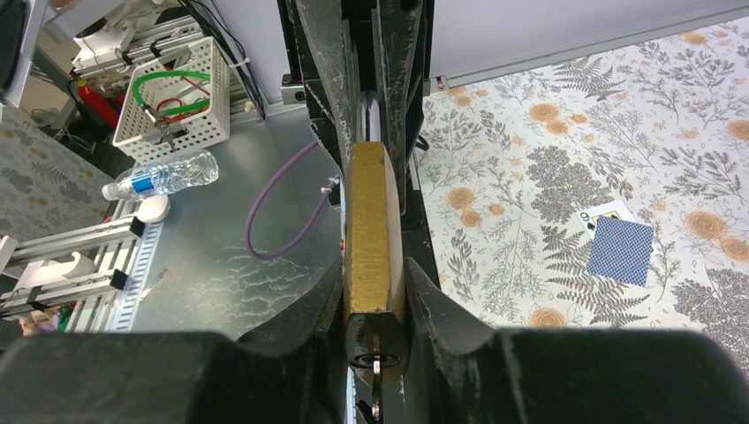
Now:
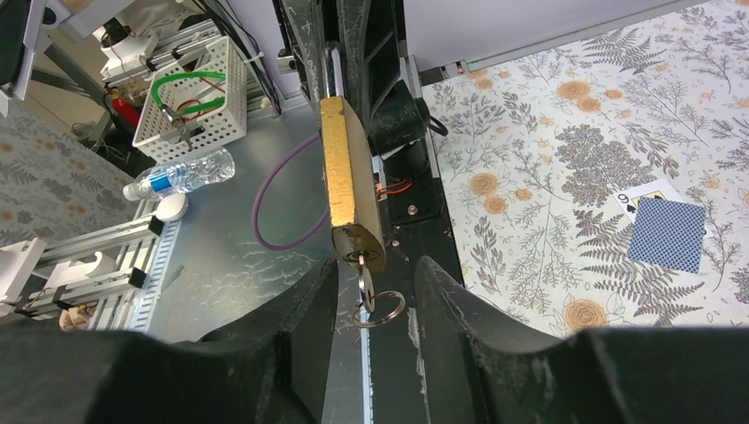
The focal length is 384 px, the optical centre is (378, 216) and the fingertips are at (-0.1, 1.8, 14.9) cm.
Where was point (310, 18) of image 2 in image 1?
[344, 69]
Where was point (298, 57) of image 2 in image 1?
[310, 94]
